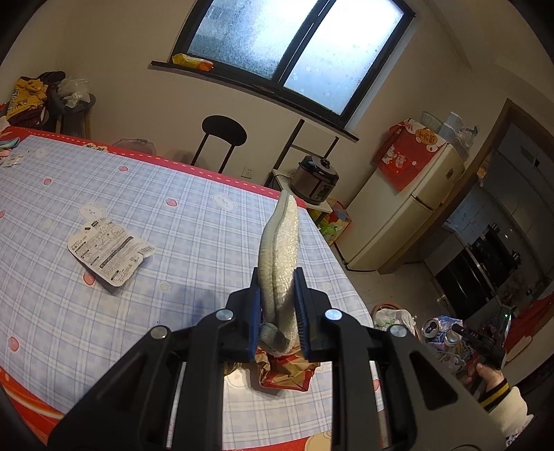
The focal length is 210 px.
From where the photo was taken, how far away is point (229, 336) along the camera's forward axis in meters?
0.068

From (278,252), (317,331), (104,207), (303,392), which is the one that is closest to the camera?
(317,331)

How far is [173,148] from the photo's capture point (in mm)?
1233

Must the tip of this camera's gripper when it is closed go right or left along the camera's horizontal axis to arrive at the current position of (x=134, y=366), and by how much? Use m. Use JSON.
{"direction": "left", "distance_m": 0.044}

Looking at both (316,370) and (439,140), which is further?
(439,140)

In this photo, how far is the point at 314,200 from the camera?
54.82 inches

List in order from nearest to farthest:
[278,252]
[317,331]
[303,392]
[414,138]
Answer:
[317,331], [278,252], [303,392], [414,138]

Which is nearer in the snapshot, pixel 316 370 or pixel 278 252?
pixel 278 252

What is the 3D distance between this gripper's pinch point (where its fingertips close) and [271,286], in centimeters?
2.1

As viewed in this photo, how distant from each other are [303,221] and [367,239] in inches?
48.77

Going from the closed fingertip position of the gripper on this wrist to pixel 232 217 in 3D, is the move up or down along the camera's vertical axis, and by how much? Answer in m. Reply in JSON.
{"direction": "up", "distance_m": 0.048}

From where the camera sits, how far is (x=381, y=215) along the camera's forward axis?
61.87 inches

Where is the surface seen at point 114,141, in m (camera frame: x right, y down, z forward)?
(-1.081, -0.534, 1.023)

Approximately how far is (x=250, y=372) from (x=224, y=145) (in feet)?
4.492

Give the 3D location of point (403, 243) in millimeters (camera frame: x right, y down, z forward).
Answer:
(1185, 197, 1772)

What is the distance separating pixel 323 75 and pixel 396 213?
3.848 feet

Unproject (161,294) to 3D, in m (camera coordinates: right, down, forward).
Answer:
(-0.186, 0.114, 0.288)

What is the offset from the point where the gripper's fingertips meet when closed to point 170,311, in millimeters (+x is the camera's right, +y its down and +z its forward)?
(-165, 100, 148)

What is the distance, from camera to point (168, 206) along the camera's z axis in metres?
0.429

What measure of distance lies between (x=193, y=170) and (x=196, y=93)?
2.652ft

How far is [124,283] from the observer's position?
10.39 inches

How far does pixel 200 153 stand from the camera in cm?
133.9

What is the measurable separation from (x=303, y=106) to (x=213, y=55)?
0.743 m

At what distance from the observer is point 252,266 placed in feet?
1.387

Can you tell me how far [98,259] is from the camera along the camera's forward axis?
24.1cm

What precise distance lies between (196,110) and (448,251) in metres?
3.528
